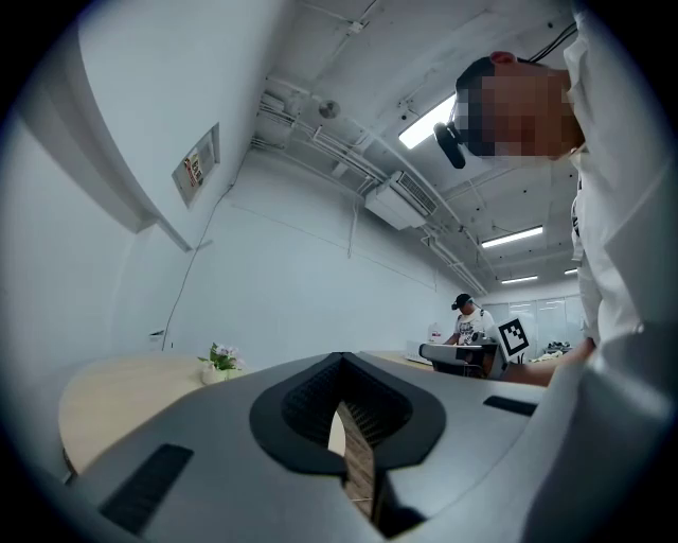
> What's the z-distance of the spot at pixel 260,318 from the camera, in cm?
The depth is 161.3 cm.
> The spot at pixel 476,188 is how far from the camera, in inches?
That's 85.0 in.
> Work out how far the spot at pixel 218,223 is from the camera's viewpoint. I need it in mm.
It's roughly 1520 mm from the lens.
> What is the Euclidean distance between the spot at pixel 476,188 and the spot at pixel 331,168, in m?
Close to 2.615 m.
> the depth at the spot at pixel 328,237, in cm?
The spot at pixel 328,237 sits about 224.9 cm away.
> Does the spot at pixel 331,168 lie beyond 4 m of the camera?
no
